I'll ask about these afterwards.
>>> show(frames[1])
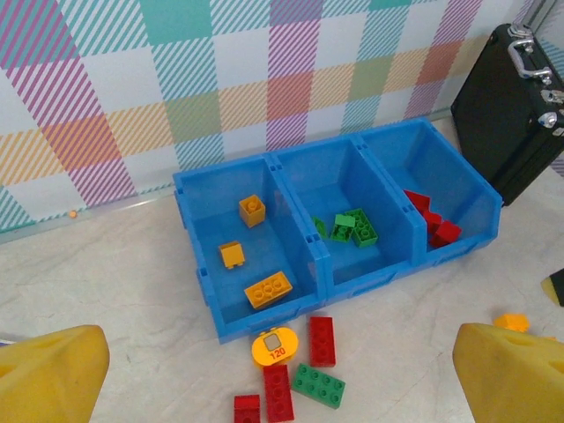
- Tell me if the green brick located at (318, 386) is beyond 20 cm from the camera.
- yes
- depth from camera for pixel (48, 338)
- 8.2 cm
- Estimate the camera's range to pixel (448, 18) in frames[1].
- 64.7 cm
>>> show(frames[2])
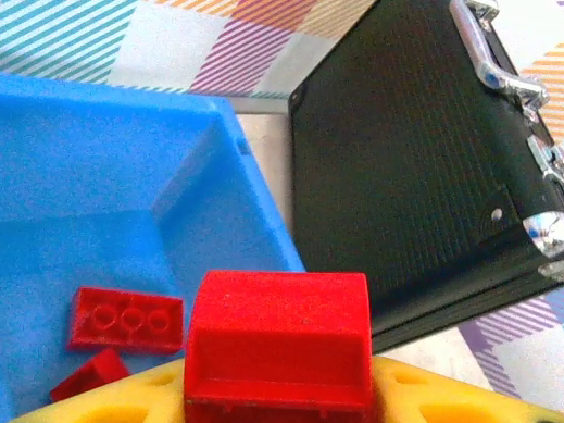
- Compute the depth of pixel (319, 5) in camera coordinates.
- 42.9 cm
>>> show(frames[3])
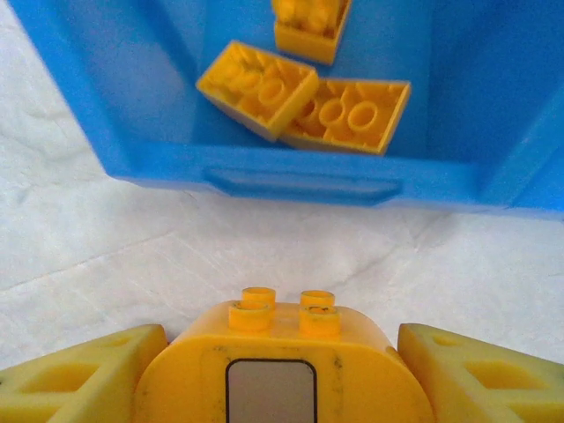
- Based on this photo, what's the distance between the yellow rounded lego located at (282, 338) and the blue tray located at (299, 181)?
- 7.8 cm
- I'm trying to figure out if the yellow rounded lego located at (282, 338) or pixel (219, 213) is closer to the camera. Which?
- the yellow rounded lego located at (282, 338)
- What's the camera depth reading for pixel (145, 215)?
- 18.9 cm
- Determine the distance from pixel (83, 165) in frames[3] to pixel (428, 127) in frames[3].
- 18.9 cm
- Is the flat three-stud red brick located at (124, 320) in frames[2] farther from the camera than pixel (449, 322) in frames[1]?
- no
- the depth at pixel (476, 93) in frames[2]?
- 25.6 cm
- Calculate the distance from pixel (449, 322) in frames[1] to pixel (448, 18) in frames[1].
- 55.0 cm
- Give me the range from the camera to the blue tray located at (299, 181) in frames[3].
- 13.8 cm
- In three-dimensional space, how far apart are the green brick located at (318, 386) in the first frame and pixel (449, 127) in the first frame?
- 64.8 cm
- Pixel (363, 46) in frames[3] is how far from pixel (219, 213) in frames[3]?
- 12.1 cm
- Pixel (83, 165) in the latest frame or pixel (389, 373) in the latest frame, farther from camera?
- pixel (83, 165) in the latest frame
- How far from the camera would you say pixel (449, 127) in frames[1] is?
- 79.4 cm
